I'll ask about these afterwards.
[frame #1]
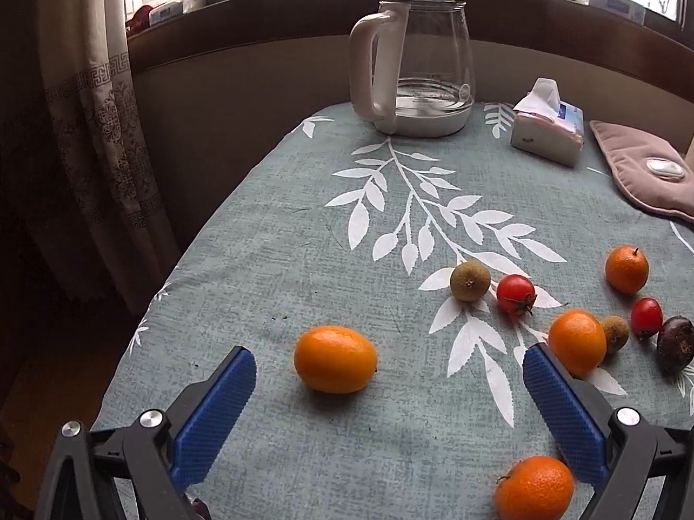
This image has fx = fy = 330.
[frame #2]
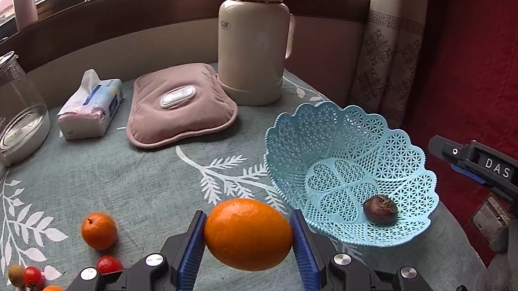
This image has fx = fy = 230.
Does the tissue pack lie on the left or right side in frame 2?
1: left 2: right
1
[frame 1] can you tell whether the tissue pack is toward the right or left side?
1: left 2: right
2
